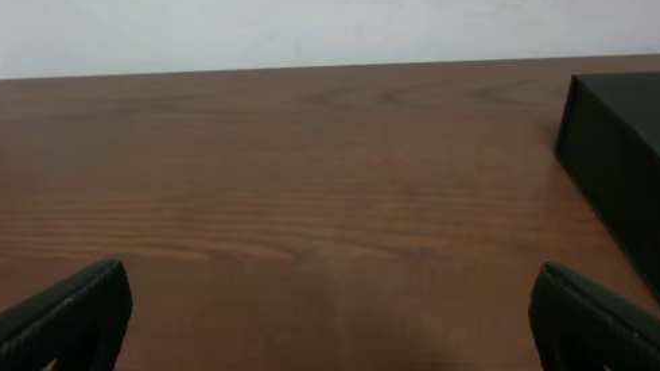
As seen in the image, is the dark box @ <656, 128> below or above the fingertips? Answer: above
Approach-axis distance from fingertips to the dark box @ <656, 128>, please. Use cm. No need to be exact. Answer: 19 cm
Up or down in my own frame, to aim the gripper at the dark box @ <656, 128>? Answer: down
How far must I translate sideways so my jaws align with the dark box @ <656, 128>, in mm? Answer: 223 mm to the right
